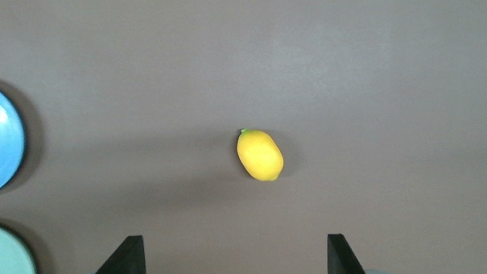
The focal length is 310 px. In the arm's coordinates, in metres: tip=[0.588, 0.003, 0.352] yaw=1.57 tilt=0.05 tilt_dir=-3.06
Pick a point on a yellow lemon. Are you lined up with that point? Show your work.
Yellow lemon: at (259, 154)
Going straight down, the gripper lands at: (249, 149)
Offset right in the image ≈ 0.016 m
Offset up in the image ≈ -0.007 m
Image right, in the arm's axes = (cos(yaw), sin(yaw)) = (cos(1.57), sin(1.57)) = (0.001, 1.000)
Image up, in the arm's axes = (-sin(yaw), cos(yaw)) = (-1.000, 0.001)
Move = offset right × image right + offset up × image up = 0.016 × (0.001, 1.000) + (-0.007) × (-1.000, 0.001) = (0.007, 0.016) m
Goal = tip + move = (0.588, 0.003) + (0.007, 0.016) = (0.595, 0.019) m
Distance to move = √(0.007² + 0.016²) = 0.017 m
Lined up (within 0.02 m)? 0.017 < 0.02, so yes
